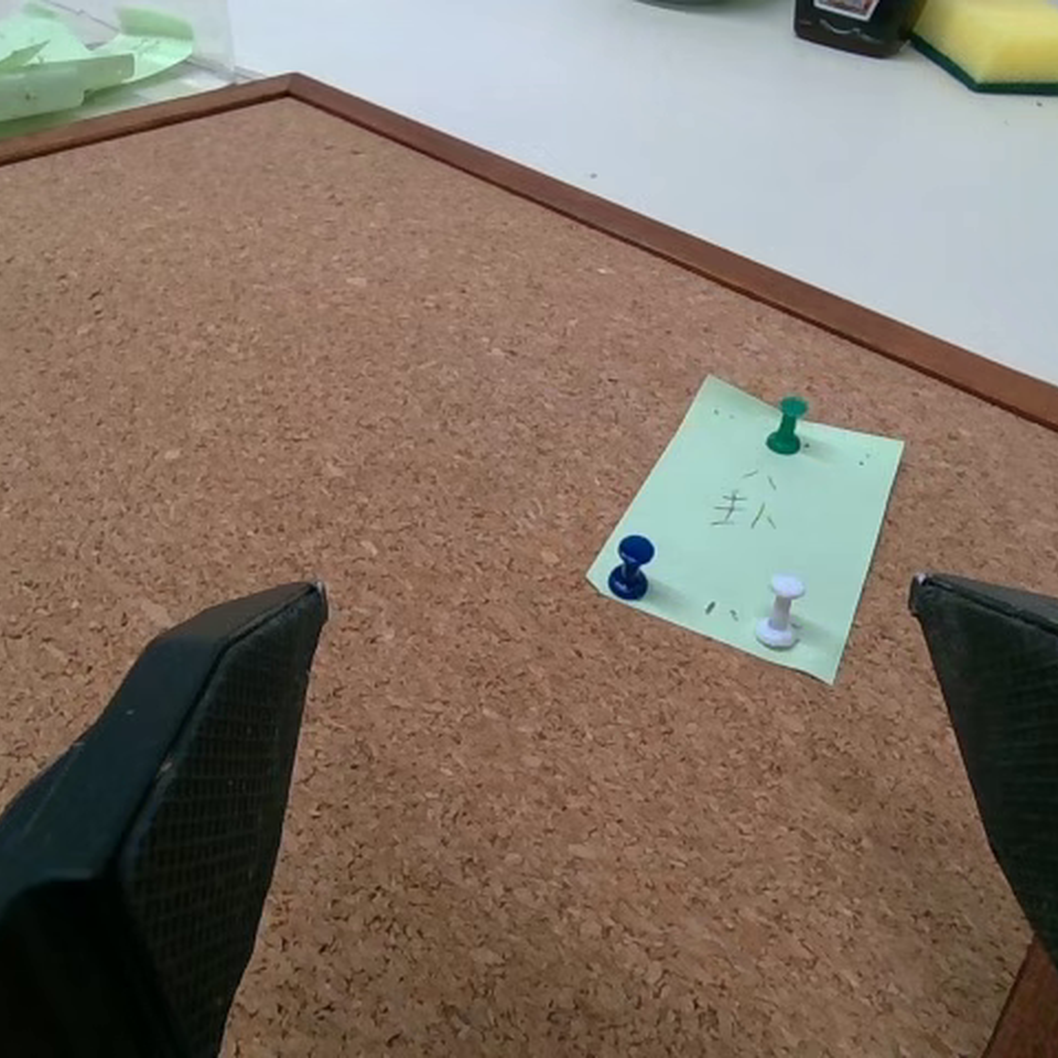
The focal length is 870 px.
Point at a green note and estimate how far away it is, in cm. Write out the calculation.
Pixel: (754, 527)
Endpoints: (646, 479), (868, 564)
Apparent size = sqrt((868 - 646)^2 + (564 - 479)^2) = 238 px
True size ≈ 5.1 cm
Distance from the camera = focal length * true size / apparent size = 870 * 5.1 / 238 = 18.6 cm
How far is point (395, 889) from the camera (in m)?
0.12
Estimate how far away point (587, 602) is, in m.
0.17
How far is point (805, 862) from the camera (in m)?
0.13
